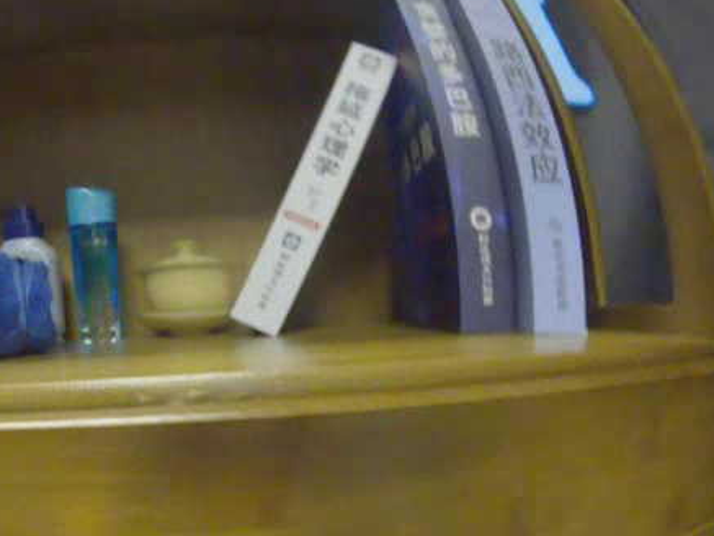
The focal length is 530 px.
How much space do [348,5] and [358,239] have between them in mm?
307

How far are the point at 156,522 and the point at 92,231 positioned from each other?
1.150 feet

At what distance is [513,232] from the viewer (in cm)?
34.9

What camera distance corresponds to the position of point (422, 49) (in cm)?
37.3

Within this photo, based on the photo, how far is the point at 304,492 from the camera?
156mm

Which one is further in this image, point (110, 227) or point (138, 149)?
point (138, 149)

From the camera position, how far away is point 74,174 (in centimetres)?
50.8

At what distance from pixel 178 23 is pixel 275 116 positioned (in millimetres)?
163

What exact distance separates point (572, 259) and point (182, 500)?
0.29 m

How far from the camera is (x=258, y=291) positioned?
398 millimetres

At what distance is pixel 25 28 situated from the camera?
0.43 meters

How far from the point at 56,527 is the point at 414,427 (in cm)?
12.2

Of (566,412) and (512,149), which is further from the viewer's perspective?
(512,149)

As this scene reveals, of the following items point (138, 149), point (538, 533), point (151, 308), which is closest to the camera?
point (538, 533)

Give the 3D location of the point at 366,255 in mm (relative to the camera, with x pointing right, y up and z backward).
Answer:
(11, 15, -574)

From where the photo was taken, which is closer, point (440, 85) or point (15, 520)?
point (15, 520)

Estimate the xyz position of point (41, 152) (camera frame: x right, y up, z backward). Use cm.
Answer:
(-32.0, 16.1, -49.9)

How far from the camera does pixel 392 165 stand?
1.761 ft

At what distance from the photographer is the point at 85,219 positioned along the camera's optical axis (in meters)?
0.42

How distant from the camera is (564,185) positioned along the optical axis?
0.34 m

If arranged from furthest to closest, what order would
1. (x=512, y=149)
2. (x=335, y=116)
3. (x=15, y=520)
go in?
(x=335, y=116), (x=512, y=149), (x=15, y=520)

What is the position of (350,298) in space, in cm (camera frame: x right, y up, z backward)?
(-0.7, -3.6, -56.4)

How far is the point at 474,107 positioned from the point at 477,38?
62mm
